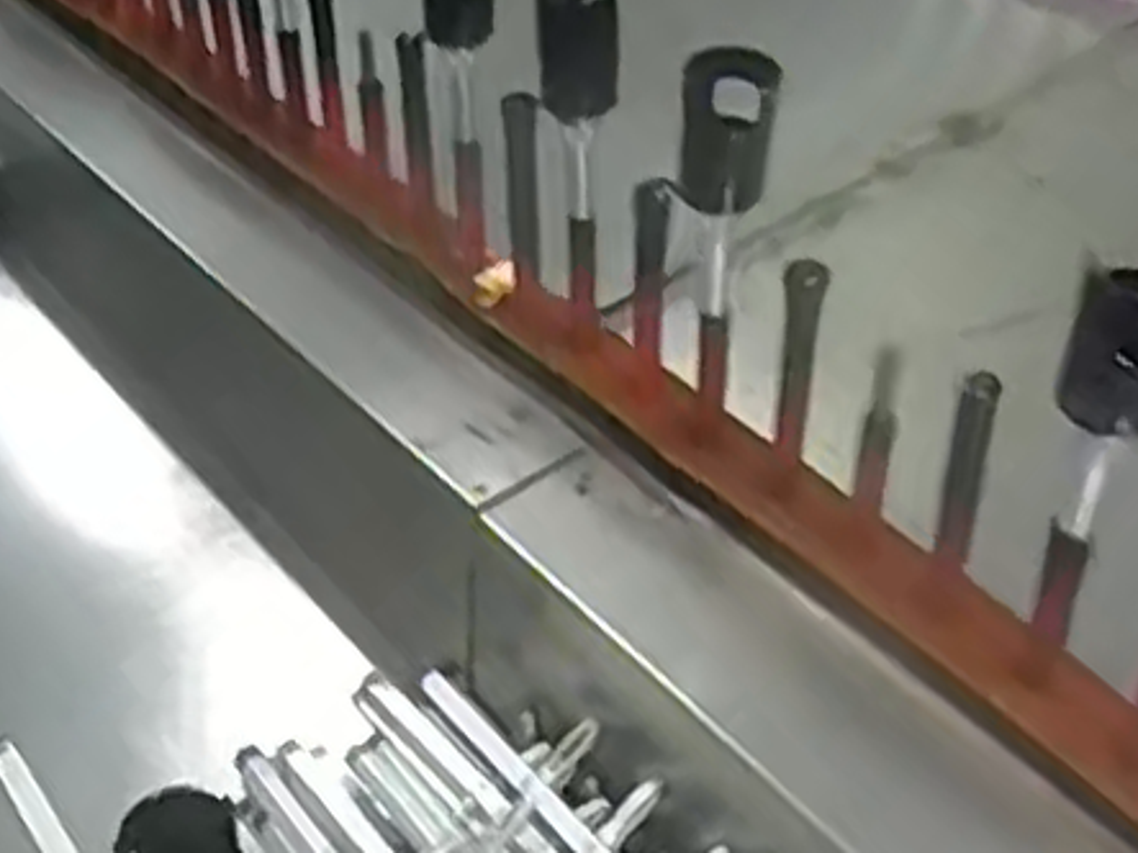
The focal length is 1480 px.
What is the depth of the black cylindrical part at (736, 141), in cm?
68.2
